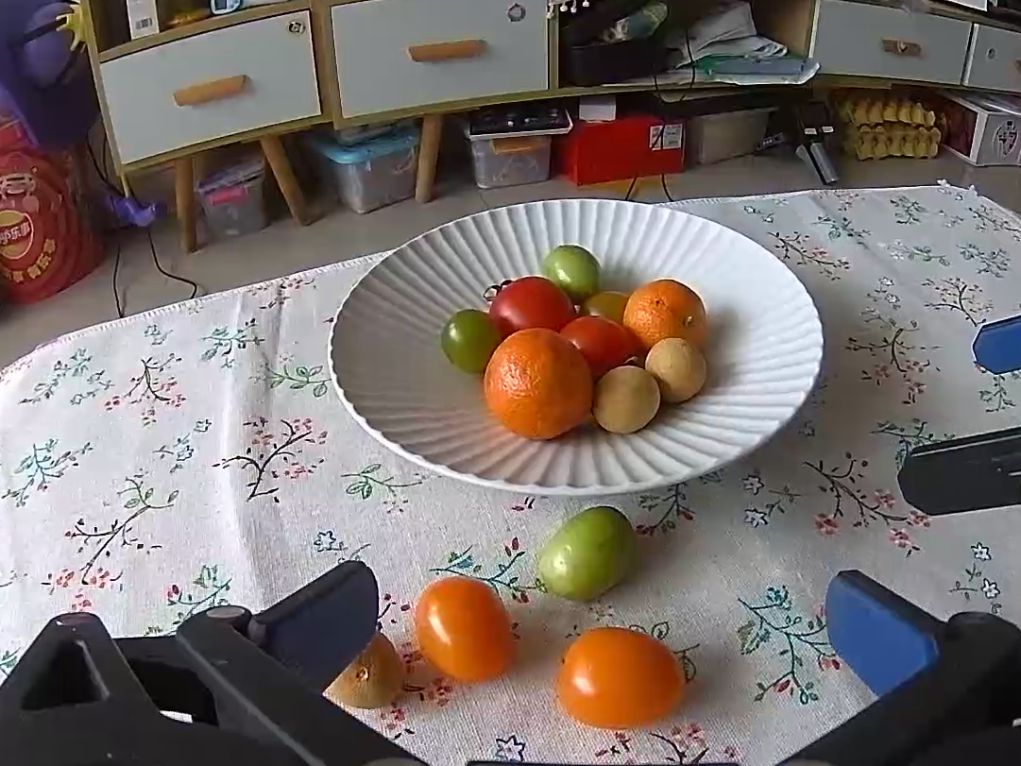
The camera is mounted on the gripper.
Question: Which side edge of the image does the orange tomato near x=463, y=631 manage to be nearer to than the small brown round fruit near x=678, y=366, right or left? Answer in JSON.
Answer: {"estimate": "left"}

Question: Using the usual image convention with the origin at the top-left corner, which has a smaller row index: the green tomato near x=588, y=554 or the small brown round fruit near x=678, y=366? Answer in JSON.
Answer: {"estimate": "the small brown round fruit"}

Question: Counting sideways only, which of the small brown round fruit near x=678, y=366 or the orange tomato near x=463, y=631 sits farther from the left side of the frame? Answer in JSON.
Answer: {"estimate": "the small brown round fruit"}

